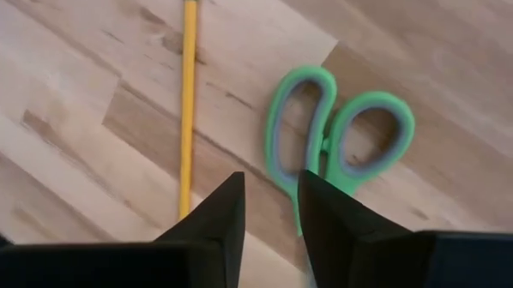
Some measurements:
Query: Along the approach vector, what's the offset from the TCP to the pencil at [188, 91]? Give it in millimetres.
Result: Looks like 70 millimetres.
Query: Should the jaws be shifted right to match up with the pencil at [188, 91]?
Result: Nope.
